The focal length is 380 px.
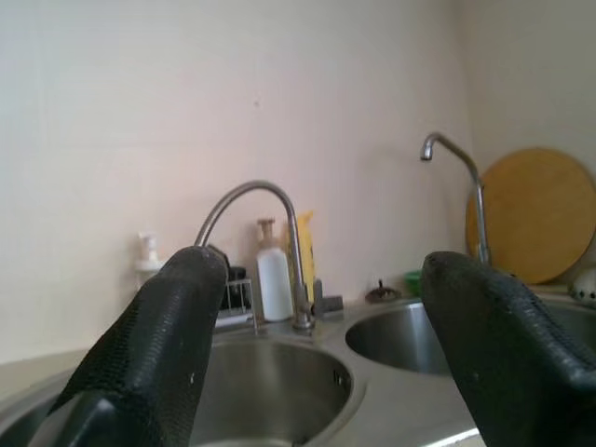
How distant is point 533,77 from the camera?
794 millimetres

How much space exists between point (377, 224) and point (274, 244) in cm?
25.9

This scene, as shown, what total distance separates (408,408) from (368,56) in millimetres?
754

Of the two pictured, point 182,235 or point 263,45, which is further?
point 263,45

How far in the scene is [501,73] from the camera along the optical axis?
2.725ft

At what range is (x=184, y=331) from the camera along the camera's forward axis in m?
0.068

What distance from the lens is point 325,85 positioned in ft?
2.685

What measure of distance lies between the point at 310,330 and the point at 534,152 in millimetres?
609

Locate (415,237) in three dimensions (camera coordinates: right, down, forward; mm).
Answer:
(274, 25, 865)

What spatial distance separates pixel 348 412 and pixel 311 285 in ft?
1.296

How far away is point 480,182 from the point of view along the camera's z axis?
0.794 meters

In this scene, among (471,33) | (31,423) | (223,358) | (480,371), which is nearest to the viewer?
(480,371)

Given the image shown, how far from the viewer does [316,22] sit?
2.687 feet

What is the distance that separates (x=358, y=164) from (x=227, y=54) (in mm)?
361

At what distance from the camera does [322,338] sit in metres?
0.590

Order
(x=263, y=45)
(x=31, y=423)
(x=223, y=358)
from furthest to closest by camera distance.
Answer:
(x=263, y=45) → (x=223, y=358) → (x=31, y=423)

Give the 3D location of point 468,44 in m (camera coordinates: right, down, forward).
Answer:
(0.420, -0.450, 0.899)

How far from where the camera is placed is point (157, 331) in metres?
0.062

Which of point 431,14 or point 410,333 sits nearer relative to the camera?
point 410,333

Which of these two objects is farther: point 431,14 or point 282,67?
point 431,14

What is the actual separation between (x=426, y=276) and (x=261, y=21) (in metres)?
0.837

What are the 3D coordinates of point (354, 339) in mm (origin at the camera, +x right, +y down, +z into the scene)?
(94, 187, 622)

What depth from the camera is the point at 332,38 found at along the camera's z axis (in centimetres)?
82.6
